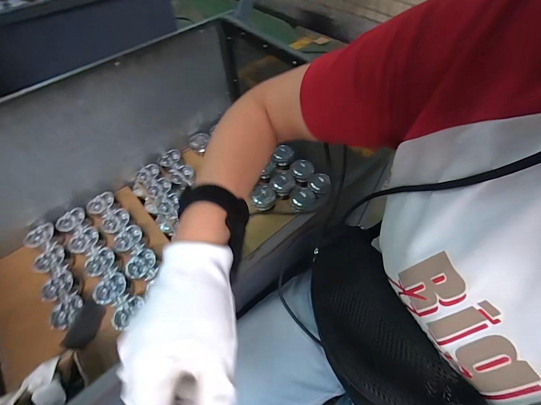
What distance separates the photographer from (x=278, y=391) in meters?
0.394

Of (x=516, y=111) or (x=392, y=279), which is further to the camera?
(x=392, y=279)

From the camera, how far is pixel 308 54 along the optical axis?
5.948 feet

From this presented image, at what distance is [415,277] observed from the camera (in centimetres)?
20.9

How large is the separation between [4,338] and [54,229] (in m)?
0.311

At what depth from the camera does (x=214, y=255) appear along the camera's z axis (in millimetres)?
203

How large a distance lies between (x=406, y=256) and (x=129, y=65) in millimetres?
846

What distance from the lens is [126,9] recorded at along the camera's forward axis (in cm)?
124.9

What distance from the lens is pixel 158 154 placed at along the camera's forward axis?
99.0cm

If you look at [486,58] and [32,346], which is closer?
[486,58]

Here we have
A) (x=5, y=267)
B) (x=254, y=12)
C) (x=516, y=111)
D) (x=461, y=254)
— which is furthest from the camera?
(x=254, y=12)

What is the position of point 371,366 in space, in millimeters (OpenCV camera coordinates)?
(84, 137, 221)

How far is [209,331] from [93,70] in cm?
79.3

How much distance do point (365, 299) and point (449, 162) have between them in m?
0.153

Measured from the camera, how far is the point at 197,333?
0.576 ft

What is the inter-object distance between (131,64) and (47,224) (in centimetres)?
56.4

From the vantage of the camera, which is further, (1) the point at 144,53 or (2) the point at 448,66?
(1) the point at 144,53

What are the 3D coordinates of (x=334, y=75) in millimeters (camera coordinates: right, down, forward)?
(54, -106, 222)

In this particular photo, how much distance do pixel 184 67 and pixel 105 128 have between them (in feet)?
1.023

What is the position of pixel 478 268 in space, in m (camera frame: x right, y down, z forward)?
(0.135, 0.043, 0.171)

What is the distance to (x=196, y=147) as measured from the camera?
3.282 ft

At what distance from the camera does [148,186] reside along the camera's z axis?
0.930 metres

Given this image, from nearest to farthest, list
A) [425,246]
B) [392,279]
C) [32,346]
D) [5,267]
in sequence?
1. [425,246]
2. [392,279]
3. [32,346]
4. [5,267]
